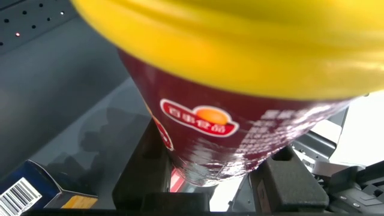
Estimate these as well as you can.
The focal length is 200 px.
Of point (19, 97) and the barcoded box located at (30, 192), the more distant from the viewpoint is point (19, 97).
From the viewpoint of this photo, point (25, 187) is 4.9 inches away.
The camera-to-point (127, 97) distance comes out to 10.7 inches.
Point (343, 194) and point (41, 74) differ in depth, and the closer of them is point (41, 74).
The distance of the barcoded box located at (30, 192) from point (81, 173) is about 3.6 inches.
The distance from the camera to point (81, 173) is 8.4 inches.
